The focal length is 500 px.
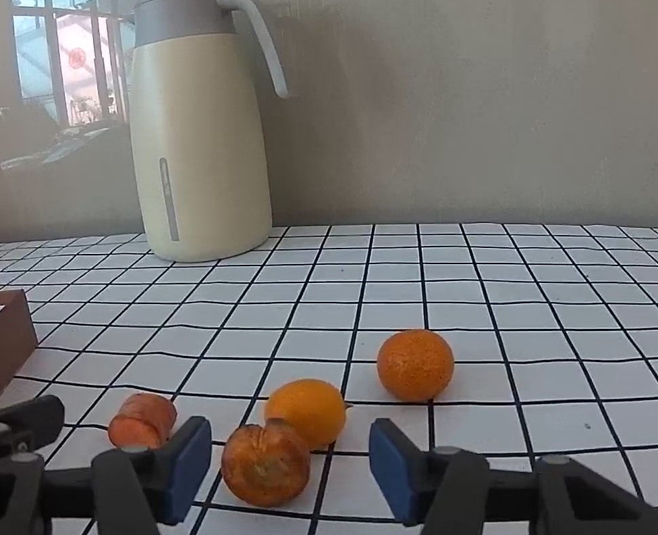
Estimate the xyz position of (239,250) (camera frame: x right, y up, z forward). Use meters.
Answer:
(-0.086, 0.017, 0.482)

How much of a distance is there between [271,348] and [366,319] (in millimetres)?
71

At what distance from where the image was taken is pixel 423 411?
246mm

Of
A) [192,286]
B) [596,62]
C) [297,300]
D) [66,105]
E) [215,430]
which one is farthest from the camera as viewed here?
[66,105]

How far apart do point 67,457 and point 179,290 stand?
0.688 feet

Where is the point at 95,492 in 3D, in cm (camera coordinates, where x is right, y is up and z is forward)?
(-3.9, -3.7, 7.1)

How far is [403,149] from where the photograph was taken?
21.47 inches

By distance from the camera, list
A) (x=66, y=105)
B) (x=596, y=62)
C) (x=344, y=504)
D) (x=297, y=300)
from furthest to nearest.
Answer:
(x=66, y=105) → (x=596, y=62) → (x=297, y=300) → (x=344, y=504)

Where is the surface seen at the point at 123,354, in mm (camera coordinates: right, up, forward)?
(-139, -58, 319)

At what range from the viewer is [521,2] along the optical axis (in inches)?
18.41

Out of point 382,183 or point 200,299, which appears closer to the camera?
point 200,299

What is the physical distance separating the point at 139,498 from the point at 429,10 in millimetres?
542

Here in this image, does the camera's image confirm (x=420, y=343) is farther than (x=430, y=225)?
No

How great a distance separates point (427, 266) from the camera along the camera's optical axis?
428 mm

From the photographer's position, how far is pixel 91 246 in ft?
1.818

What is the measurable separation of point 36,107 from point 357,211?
1.516ft

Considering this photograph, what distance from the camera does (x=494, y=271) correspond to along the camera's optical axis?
0.409m

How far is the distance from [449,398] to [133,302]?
0.894ft

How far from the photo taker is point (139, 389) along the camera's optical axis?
278mm

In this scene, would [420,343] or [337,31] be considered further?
[337,31]

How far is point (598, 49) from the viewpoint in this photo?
0.468 m

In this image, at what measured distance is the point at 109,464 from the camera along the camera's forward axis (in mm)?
81

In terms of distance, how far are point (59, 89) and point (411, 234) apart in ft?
1.608
